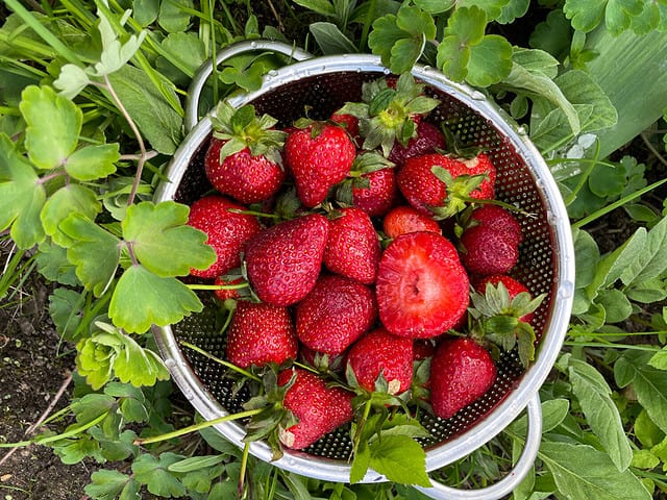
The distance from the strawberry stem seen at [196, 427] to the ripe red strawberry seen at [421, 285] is 12.8 cm.
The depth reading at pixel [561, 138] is 55.3 cm.
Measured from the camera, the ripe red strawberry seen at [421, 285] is 49.6 cm away.
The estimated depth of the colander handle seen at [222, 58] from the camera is 52.7 cm.
